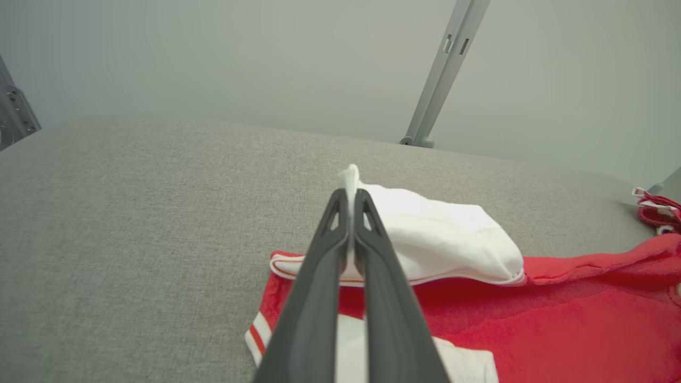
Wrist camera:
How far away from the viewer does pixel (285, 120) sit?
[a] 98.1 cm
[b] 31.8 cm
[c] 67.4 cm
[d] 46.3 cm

[c]

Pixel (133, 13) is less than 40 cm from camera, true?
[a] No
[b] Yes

[a]

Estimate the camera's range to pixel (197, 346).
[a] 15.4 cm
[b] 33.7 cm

[a]

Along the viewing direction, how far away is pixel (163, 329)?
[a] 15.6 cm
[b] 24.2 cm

[a]

